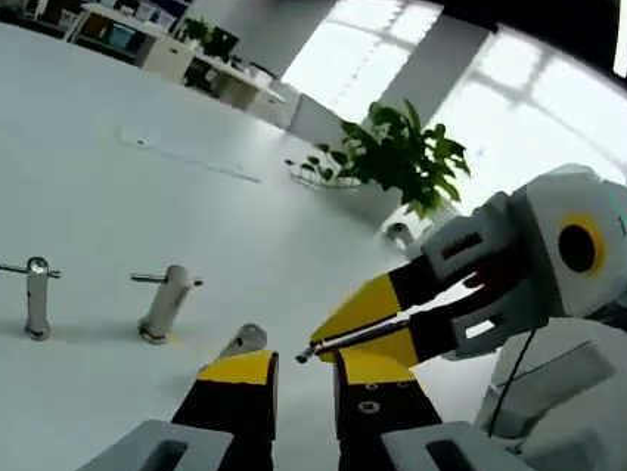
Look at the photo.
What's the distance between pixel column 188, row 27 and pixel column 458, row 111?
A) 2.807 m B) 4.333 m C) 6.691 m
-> A
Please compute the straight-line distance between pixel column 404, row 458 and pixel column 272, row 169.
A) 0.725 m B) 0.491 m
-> A
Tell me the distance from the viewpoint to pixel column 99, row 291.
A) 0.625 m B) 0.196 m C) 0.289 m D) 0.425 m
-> B
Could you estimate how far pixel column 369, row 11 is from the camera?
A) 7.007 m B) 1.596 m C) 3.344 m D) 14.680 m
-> C
